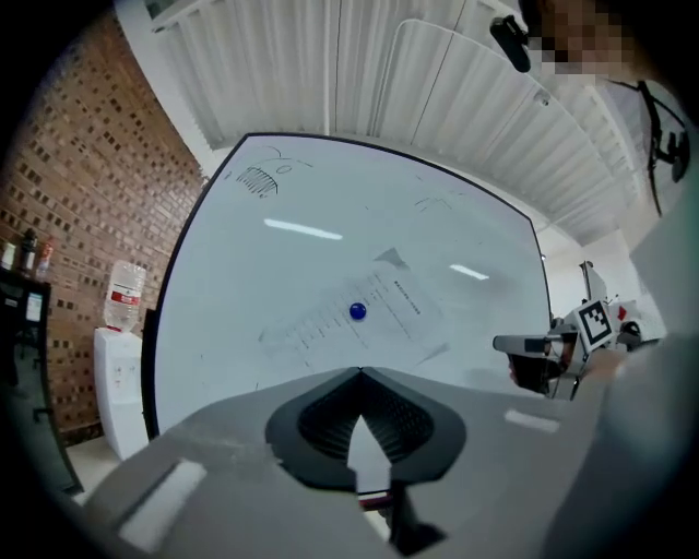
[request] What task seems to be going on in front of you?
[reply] You seem to be reaching towards a sheet held on a whiteboard by a round blue magnet.
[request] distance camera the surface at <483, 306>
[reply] 33.0 cm
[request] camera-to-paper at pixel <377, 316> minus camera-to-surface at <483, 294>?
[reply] -5.0 cm
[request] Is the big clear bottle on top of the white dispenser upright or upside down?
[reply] It is upside down, with its neck in the dispenser.
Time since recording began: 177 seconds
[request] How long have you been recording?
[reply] 177 seconds
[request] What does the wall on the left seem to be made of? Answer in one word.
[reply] Brick
